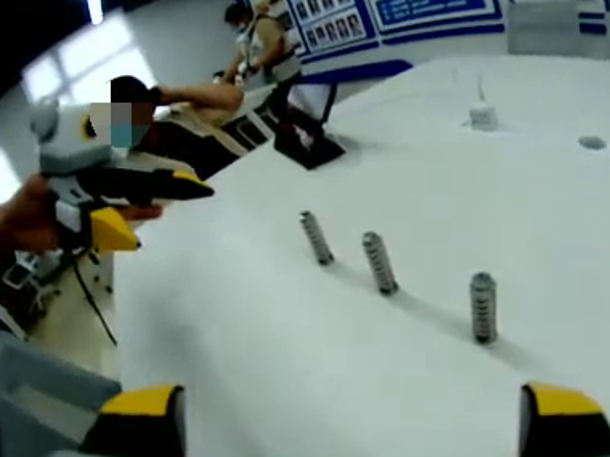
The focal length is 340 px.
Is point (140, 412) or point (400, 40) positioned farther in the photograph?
point (400, 40)

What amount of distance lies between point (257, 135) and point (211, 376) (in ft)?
6.818

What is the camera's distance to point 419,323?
0.228 m

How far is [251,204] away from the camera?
1.746 ft

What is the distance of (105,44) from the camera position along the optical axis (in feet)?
10.646

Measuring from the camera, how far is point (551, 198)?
266 millimetres

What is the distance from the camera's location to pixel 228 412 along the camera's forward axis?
0.228 metres

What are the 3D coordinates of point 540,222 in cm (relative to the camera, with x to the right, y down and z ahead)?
(20.9, -0.6, 24.9)

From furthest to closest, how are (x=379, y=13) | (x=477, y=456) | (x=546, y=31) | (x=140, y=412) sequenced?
(x=379, y=13), (x=546, y=31), (x=477, y=456), (x=140, y=412)

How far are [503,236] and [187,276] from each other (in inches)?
14.78

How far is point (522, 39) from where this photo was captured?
1.329m

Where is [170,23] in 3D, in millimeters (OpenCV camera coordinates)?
(-1851, -2645, 3575)

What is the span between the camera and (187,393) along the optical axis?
0.852 feet

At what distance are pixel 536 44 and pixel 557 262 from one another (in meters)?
1.775

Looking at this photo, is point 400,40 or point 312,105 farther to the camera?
point 400,40

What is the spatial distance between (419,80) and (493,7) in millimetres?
1532

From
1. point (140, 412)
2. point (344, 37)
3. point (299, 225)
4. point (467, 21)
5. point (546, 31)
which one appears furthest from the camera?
point (344, 37)

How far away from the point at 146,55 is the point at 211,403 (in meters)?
4.522

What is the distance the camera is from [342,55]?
119.98 inches

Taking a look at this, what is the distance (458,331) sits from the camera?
0.681ft

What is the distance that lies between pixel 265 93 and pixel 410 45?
128.5 centimetres

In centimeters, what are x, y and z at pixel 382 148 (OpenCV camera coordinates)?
(12.1, -12.8, 51.3)

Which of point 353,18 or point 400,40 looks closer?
point 400,40
